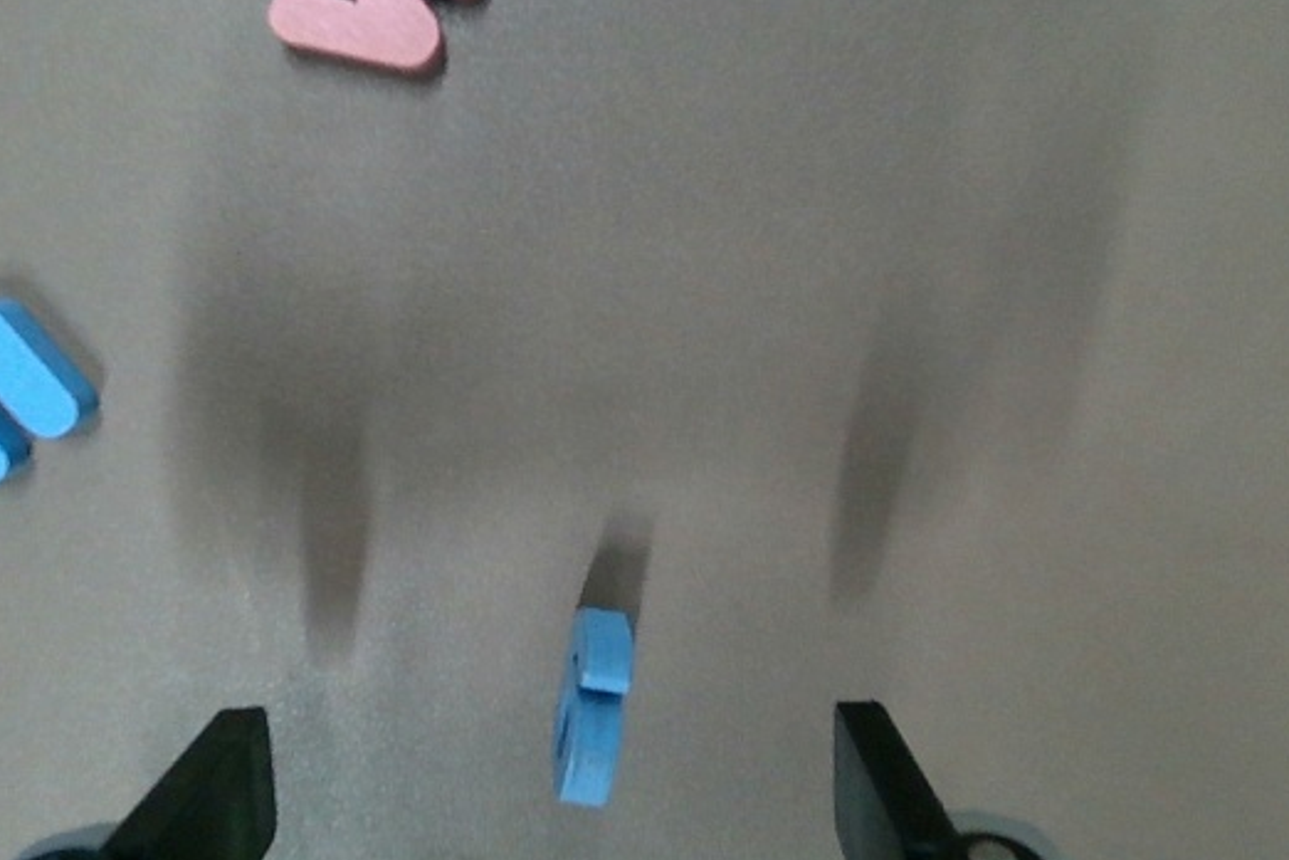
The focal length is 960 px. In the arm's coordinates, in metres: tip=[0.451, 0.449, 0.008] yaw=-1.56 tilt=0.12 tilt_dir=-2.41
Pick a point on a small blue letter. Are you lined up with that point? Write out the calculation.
Small blue letter: at (596, 703)
Where the gripper would land: (554, 717)
Error right in the image: about 0.007 m
Error up in the image: about 0.007 m
Image right, in the arm's axes = (cos(yaw), sin(yaw)) = (cos(-1.56), sin(-1.56)) = (0.011, -1.000)
Image up, in the arm's axes = (-sin(yaw), cos(yaw)) = (1.000, 0.011)
Move = error right * image right + error up * image up = 0.007 * (0.011, -1.000) + 0.007 * (1.000, 0.011) = (0.007, -0.007) m
New position = tip + move = (0.451, 0.449) + (0.007, -0.007) = (0.458, 0.442) m
Length of the move = sqrt(0.007^2 + (-0.007)^2) = 0.010 m
Lined up (within 0.02 m)? 0.010 < 0.02, so yes
